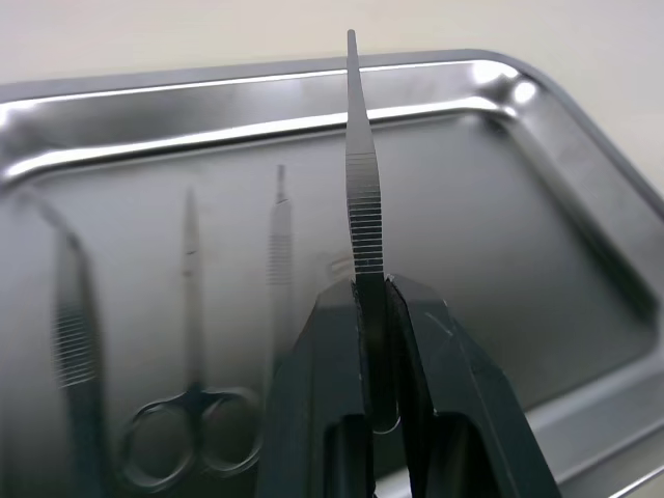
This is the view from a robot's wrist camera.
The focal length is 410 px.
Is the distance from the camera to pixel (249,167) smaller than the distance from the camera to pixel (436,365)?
No

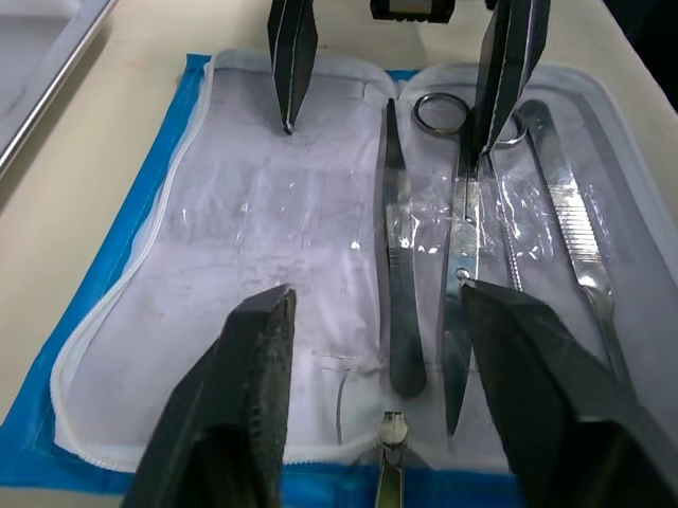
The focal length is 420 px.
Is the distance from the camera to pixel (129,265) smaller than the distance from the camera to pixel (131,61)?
Yes

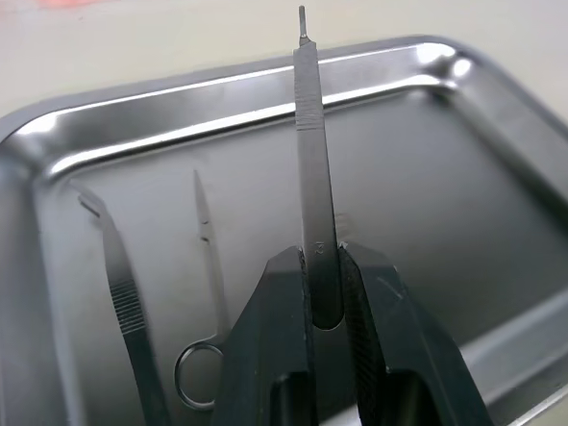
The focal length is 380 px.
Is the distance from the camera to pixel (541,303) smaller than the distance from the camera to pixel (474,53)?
Yes

